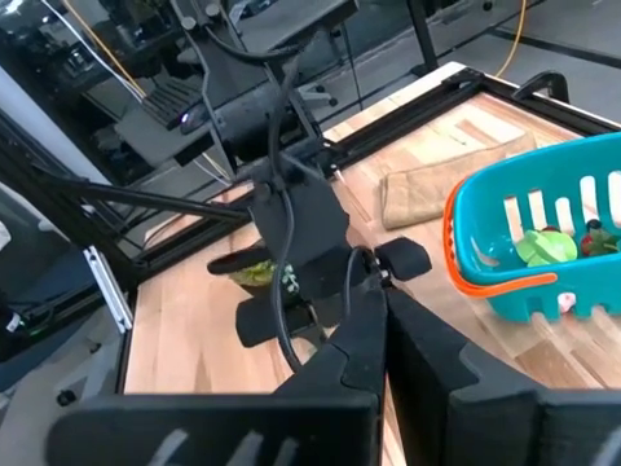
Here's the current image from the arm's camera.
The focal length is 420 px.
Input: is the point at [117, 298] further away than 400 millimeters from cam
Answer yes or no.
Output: Yes
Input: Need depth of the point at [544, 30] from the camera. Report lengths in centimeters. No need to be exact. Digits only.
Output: 273
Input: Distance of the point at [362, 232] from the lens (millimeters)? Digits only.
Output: 615
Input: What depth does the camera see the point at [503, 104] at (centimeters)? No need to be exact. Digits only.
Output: 69
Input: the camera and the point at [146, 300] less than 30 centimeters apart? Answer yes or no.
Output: No
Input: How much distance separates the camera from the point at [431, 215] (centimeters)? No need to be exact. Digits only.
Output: 57
